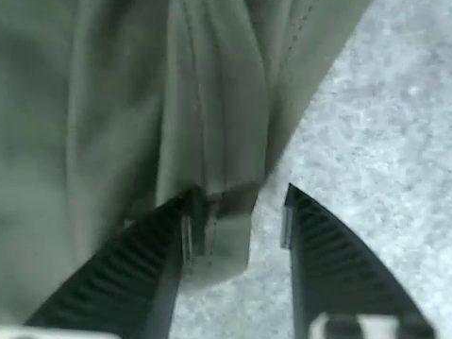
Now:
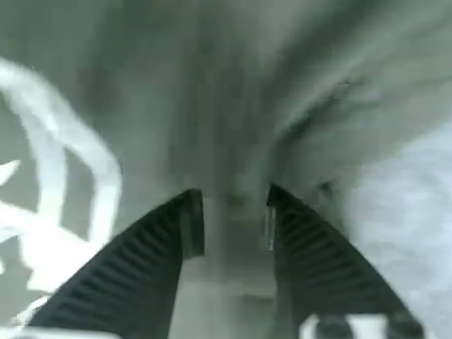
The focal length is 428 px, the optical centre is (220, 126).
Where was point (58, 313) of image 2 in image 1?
on the gripper
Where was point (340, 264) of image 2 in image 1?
on the gripper
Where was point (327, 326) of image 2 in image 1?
on the gripper
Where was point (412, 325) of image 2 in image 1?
on the gripper
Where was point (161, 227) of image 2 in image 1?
on the gripper
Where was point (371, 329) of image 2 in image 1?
on the gripper
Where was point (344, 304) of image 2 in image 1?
on the gripper
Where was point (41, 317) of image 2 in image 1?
on the gripper
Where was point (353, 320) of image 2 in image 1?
on the gripper
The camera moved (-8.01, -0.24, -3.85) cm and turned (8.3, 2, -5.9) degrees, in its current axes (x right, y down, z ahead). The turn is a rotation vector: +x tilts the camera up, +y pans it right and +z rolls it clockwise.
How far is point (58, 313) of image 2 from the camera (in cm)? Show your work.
Same point in image 1: it moves with the camera, so can't triangulate
Depth: about 8.4 cm
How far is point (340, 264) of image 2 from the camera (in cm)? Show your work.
Same point in image 1: it moves with the camera, so can't triangulate
Depth: about 9.8 cm
